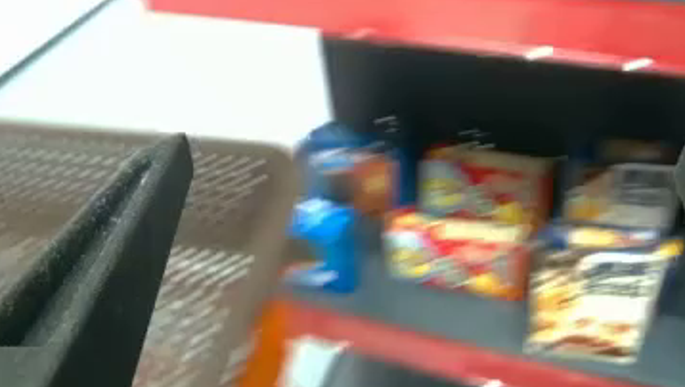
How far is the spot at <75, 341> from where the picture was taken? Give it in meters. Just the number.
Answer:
0.082
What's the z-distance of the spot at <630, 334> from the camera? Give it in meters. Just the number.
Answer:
0.589
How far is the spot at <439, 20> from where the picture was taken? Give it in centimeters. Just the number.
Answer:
42.4
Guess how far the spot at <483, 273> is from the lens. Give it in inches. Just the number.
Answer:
27.1
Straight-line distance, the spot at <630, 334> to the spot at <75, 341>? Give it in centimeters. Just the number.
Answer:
60.6
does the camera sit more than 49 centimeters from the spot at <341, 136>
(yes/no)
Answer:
yes
